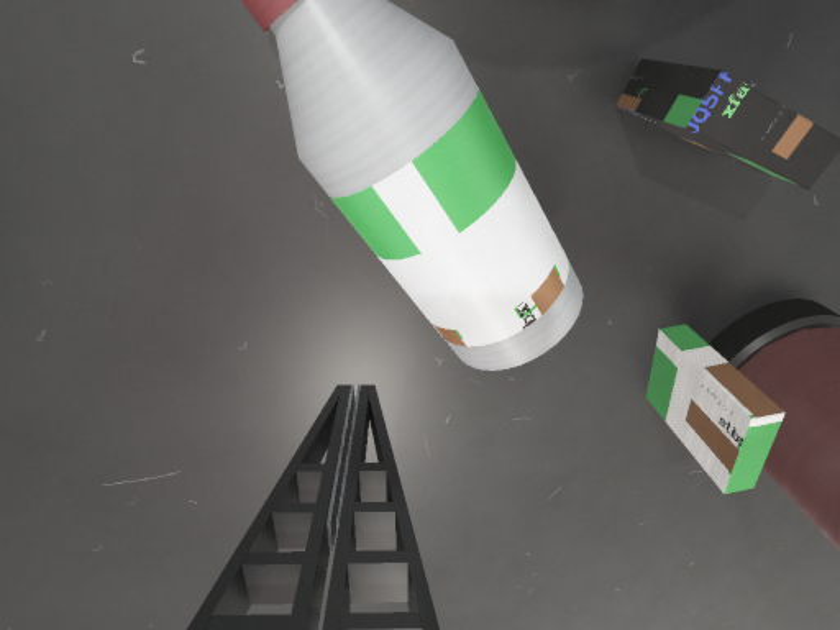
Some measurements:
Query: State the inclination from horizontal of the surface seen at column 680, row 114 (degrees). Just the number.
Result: 90
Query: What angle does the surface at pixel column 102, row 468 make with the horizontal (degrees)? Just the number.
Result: 0
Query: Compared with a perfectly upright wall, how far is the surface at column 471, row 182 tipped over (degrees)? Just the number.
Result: 67
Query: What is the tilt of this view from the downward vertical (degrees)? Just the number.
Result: 33
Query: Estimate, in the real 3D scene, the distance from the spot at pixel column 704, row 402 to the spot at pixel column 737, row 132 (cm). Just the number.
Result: 13.1
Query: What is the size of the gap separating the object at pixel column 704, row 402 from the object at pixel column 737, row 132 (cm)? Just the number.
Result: 8.9
